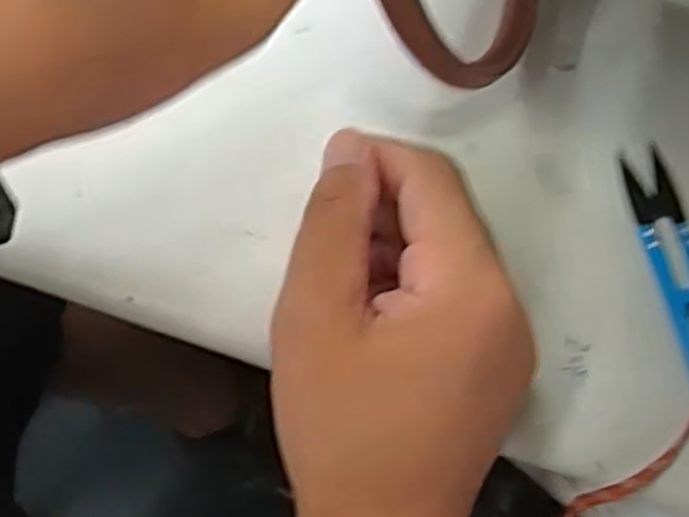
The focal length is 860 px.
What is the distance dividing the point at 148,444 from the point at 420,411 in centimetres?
92.8

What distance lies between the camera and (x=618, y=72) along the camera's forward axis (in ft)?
1.111

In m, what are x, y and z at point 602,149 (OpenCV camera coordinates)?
(0.099, -0.042, 0.326)

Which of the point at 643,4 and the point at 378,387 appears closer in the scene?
the point at 378,387

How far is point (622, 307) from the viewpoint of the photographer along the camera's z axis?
0.979ft

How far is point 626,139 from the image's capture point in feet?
1.074

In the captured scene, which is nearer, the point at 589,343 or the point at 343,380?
the point at 343,380

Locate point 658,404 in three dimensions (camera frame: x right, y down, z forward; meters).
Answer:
(0.105, 0.049, 0.284)

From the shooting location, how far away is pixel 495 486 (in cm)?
95.8

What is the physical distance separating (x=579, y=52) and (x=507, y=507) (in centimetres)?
70.4

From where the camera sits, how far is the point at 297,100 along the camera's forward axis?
0.341 m

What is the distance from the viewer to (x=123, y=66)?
19.5 cm

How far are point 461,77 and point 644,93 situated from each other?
3.37 inches

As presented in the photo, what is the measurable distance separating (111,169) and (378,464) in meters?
0.164

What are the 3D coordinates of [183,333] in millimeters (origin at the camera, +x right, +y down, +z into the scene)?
(-58, 27, 311)

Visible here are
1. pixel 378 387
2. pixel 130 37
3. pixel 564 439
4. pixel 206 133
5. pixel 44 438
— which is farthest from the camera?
pixel 44 438

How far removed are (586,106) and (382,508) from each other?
0.184m

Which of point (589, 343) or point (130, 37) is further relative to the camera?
point (589, 343)

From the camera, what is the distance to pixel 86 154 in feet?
1.080

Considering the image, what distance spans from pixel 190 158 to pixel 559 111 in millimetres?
144

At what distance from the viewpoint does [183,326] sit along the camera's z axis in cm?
31.1

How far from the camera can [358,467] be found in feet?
0.763

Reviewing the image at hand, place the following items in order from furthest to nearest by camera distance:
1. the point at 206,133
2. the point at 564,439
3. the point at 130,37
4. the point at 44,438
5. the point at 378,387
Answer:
the point at 44,438, the point at 206,133, the point at 564,439, the point at 378,387, the point at 130,37
